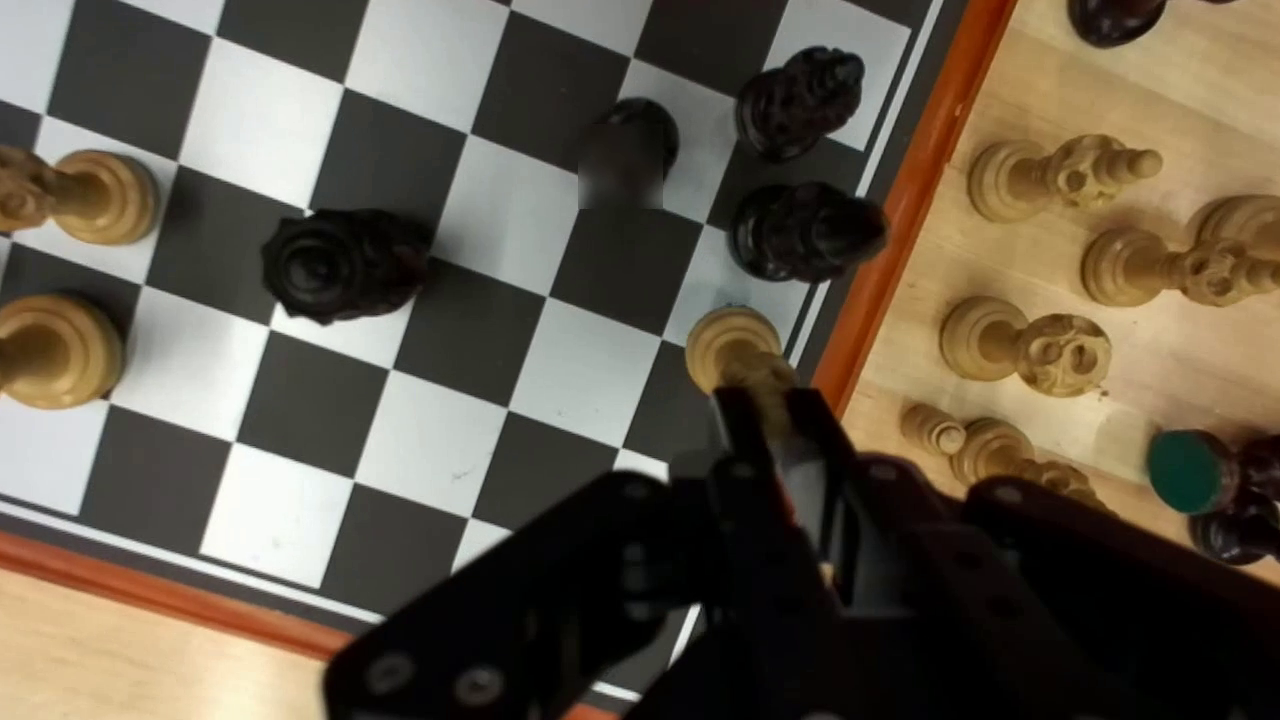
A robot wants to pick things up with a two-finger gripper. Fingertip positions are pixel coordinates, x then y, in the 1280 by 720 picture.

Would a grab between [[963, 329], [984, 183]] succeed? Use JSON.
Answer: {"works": false, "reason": "finger_hits_object"}

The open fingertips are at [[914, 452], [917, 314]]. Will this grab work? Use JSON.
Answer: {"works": false, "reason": "misses"}

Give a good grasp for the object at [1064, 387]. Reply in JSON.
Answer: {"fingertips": [[996, 413], [1040, 276]]}

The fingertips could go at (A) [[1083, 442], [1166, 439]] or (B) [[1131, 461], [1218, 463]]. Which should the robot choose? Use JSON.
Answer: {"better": "B", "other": "finger_hits_object"}

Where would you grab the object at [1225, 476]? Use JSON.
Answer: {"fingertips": [[1159, 373], [1180, 546]]}

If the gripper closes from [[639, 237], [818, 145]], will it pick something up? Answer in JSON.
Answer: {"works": false, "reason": "finger_hits_object"}

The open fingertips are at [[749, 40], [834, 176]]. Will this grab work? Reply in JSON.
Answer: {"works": true}

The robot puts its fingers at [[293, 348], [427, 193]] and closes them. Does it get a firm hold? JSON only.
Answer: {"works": true}

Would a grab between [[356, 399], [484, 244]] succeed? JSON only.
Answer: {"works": false, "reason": "slips"}

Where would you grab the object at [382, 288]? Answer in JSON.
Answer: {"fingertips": [[341, 172], [367, 354]]}

